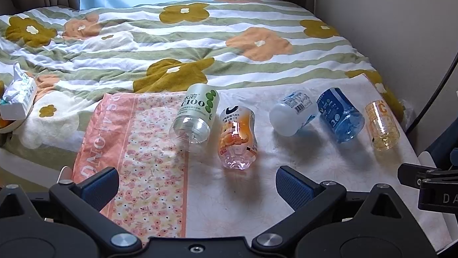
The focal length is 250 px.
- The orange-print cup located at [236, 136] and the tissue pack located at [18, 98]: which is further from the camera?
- the tissue pack
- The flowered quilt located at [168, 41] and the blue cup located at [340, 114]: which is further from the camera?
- the flowered quilt
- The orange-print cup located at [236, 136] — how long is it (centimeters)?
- 9.7 centimeters
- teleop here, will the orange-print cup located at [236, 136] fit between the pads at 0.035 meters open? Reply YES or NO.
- NO
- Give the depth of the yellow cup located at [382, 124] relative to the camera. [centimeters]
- 35.3 centimeters
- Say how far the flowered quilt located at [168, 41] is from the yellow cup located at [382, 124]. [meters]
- 0.901 meters
